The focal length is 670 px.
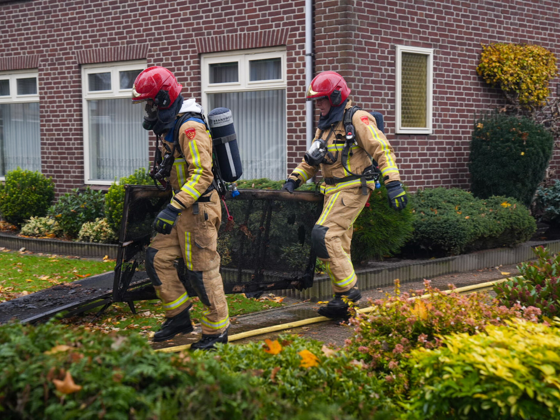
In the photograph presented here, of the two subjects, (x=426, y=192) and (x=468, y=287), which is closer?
(x=468, y=287)

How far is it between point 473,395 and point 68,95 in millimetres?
11580

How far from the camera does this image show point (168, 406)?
226cm

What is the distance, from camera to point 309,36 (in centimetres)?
960

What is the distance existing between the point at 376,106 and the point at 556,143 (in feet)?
15.0

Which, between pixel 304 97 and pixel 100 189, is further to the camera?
pixel 100 189

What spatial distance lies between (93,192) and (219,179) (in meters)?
6.61

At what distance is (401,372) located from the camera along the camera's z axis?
3.42 metres

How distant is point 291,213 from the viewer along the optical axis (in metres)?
6.53

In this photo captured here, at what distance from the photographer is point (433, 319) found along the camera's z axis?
3.71 metres

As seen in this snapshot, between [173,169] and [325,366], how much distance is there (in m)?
2.81

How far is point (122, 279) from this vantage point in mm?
5738

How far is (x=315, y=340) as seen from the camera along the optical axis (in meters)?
3.44

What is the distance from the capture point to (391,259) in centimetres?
916

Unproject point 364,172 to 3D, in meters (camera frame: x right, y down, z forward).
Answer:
(0.80, -0.36, 6.31)

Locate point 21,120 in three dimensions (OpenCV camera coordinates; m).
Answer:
(-5.37, -1.85, 14.08)

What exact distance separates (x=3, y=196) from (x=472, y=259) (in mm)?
8598

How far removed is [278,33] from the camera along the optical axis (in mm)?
10041

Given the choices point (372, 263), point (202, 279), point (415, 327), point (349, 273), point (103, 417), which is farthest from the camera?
point (372, 263)

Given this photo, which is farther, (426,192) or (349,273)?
(426,192)

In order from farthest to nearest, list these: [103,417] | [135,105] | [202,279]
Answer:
[135,105] > [202,279] > [103,417]

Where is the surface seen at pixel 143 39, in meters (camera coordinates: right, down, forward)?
(-2.35, -2.95, 11.67)

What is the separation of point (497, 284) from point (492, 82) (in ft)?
24.2
